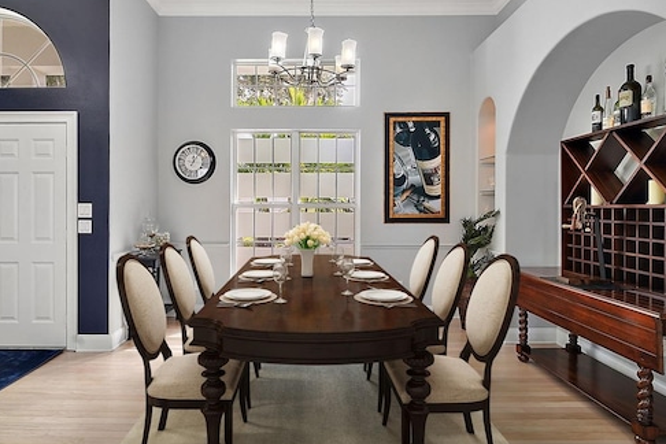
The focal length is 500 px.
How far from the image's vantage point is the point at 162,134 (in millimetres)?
5409

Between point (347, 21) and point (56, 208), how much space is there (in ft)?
11.5

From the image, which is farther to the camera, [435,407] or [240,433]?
[240,433]

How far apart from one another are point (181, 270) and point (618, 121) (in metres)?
3.01

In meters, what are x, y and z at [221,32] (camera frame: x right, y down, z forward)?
(-1.24, -2.10, 5.40)

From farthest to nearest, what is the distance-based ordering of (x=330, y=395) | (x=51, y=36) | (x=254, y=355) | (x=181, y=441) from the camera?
(x=51, y=36), (x=330, y=395), (x=181, y=441), (x=254, y=355)

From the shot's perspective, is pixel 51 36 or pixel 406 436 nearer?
pixel 406 436

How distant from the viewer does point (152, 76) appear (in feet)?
17.1

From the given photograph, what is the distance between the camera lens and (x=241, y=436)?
8.90 ft

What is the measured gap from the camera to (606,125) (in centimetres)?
368

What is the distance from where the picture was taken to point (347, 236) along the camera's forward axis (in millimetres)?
5660

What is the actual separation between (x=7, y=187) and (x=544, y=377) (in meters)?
4.54

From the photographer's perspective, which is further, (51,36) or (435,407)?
(51,36)

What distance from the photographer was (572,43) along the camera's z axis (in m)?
3.70

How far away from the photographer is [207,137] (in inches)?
215

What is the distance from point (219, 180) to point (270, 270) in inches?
93.2

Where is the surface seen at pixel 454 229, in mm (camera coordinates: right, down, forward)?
(1314, 76, 5575)

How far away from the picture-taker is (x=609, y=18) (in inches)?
128

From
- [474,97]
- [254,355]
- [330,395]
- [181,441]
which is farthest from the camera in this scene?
[474,97]

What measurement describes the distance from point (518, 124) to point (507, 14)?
5.00 feet

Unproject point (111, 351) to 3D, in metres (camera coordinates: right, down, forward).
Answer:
(-1.86, 1.09, 4.17)

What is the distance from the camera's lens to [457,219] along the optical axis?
557cm

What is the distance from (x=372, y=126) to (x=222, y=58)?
5.96ft
